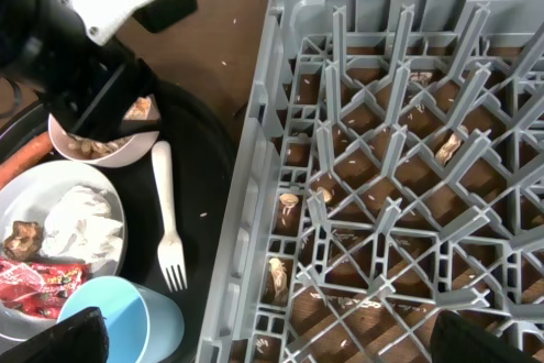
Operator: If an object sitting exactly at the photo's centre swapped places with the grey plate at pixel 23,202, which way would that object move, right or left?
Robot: left
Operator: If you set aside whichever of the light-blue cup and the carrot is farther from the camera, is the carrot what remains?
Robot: no
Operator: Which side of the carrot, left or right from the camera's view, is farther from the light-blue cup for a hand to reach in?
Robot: left
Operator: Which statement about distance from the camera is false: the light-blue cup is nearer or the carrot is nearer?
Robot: the carrot is nearer
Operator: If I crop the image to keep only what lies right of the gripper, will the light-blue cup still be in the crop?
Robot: no
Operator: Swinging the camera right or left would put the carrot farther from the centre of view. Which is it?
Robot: right
